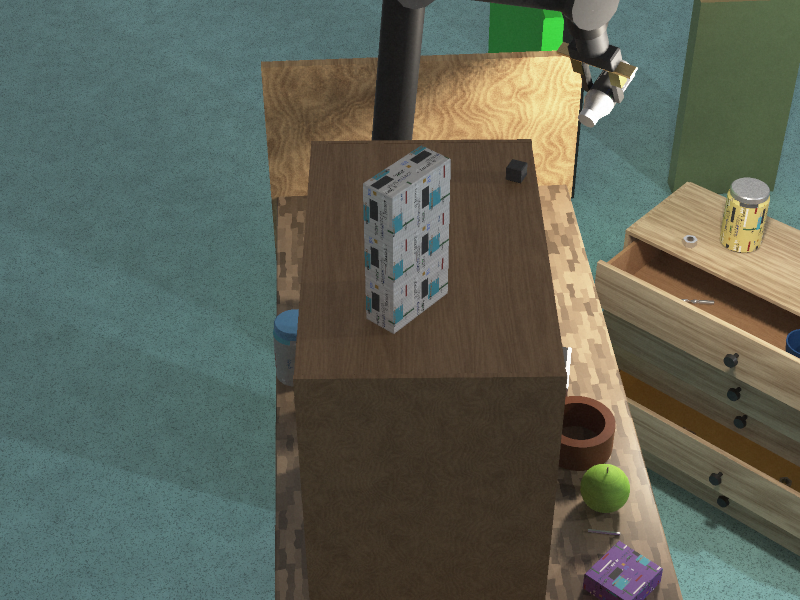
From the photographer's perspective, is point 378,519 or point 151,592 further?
point 151,592

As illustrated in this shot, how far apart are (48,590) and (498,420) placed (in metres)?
1.816

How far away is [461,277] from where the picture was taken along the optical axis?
1441mm

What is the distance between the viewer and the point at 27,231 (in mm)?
3869

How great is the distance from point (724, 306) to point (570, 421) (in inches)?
36.34

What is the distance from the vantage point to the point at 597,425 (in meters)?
2.004

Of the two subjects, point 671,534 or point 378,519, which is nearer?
point 378,519

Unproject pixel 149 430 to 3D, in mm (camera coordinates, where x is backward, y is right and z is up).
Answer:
(-3256, -596, -310)

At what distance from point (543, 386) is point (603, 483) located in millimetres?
573

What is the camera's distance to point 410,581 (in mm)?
1517

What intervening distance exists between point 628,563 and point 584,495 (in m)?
0.124

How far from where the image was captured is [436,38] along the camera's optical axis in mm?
4715

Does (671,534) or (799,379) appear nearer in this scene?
(799,379)

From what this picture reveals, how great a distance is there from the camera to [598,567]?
1787 millimetres

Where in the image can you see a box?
(406, 238)

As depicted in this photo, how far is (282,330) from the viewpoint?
6.667 feet

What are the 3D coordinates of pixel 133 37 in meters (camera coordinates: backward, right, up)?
(-4.731, -0.921, 0.908)

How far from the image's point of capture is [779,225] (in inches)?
112.03
